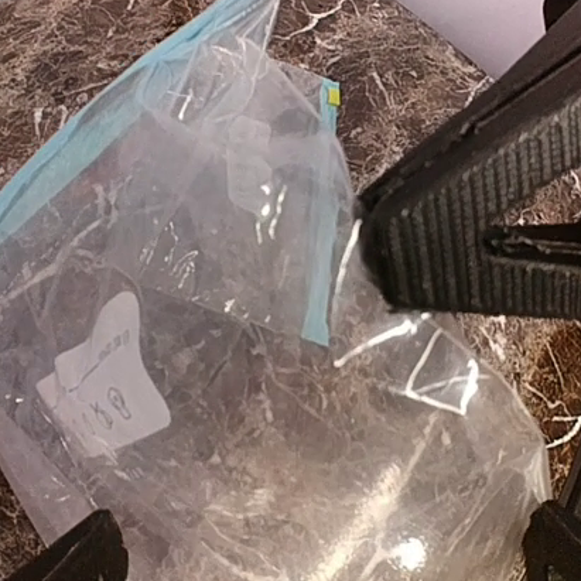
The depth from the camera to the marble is 27.8cm.
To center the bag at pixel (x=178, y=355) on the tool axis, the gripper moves 7.2cm left and 4.2cm down.
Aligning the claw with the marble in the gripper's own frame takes 22.7cm left and 14.6cm up.
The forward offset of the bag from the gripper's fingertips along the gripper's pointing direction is 13.9cm.
